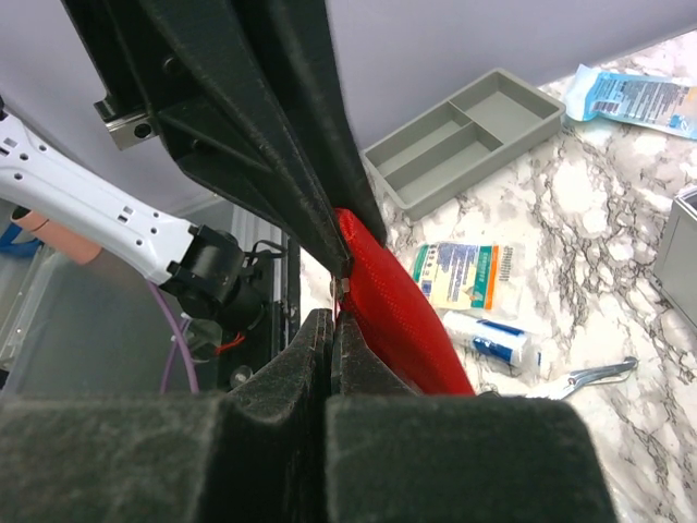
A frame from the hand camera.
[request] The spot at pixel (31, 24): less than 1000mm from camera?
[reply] yep
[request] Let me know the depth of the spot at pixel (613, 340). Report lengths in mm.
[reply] 381
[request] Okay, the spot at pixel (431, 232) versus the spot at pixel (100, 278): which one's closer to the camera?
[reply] spot at pixel (431, 232)
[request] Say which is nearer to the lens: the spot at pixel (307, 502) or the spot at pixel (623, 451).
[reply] spot at pixel (307, 502)
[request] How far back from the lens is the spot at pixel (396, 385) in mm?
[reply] 82
